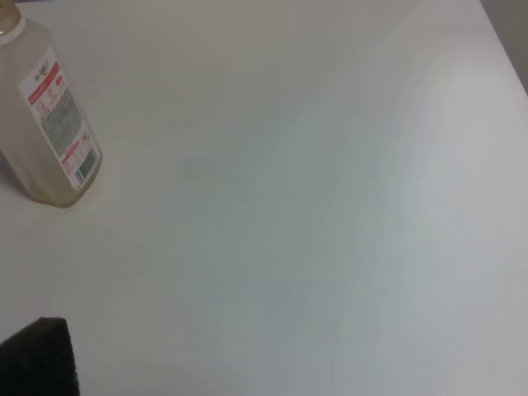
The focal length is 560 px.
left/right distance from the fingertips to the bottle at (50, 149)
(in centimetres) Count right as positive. -17.1
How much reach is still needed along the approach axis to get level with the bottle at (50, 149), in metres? 0.279
